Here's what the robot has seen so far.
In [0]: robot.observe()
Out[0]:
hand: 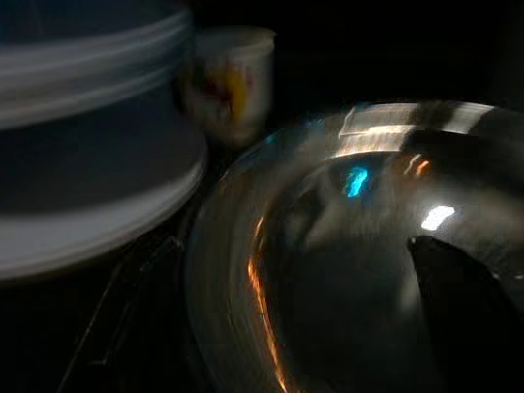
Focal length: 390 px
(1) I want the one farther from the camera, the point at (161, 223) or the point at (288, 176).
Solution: the point at (161, 223)
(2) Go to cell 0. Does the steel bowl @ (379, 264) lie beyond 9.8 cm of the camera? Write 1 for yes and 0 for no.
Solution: 1
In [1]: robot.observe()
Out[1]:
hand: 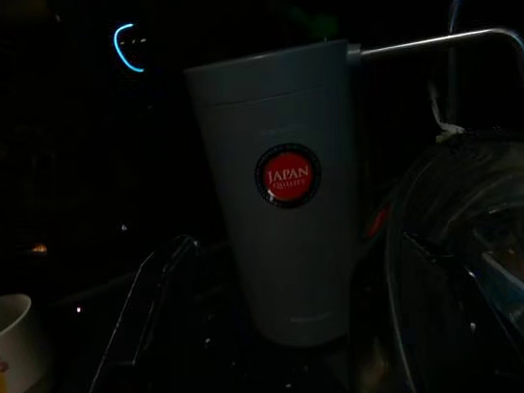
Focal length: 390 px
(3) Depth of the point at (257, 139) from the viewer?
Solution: 28.4 cm
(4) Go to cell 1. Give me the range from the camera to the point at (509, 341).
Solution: 6.7 cm
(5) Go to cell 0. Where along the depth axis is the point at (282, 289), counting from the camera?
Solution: 13.0 cm
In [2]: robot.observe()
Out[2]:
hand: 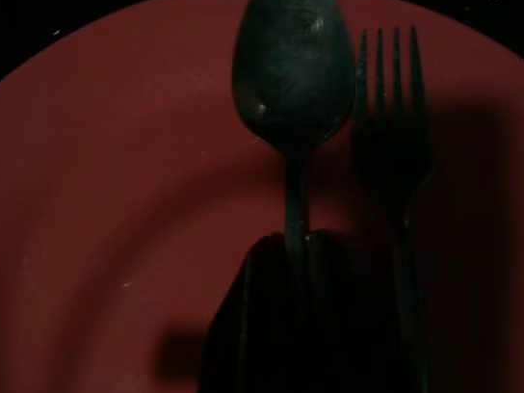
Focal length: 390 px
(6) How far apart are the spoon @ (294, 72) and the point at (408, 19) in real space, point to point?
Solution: 4.0 cm
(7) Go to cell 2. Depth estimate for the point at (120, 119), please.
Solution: 13.4 cm
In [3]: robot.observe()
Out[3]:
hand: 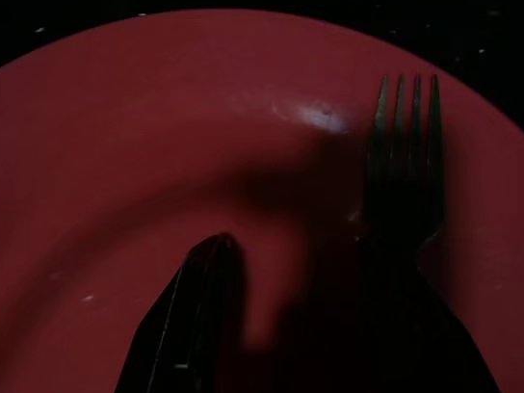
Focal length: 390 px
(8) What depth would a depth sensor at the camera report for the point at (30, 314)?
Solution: 10.1 cm
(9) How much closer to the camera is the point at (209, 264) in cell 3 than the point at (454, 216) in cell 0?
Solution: 6.5 cm
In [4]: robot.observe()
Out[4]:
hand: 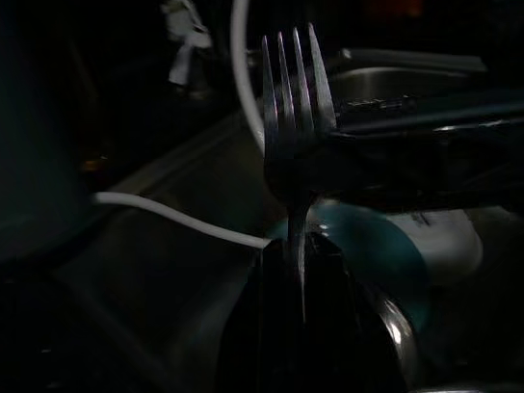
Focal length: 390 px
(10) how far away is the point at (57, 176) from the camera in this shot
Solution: 30.0 cm
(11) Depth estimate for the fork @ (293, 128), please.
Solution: 9.5 cm
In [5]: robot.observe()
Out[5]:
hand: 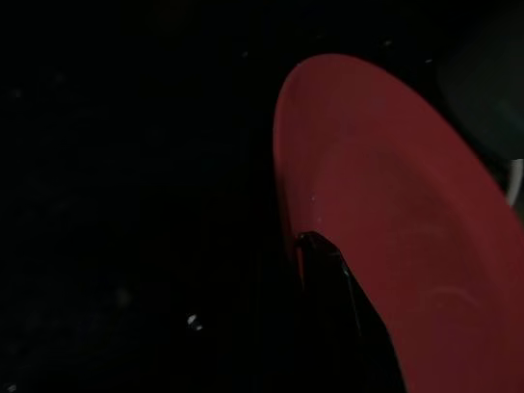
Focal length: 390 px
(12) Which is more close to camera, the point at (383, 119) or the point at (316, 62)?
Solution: the point at (316, 62)
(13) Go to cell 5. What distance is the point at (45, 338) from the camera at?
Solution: 11.1 cm
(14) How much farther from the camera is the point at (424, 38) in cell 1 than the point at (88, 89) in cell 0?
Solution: 8.8 cm
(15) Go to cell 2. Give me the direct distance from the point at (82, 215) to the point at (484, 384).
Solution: 12.2 cm
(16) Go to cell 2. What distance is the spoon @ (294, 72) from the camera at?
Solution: 10.9 cm
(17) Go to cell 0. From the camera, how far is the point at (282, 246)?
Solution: 14.2 cm
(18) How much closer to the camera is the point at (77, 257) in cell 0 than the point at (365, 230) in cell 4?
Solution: 26.4 cm
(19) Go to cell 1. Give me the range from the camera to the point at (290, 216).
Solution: 30.0 cm
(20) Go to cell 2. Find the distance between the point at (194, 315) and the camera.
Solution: 11.3 cm
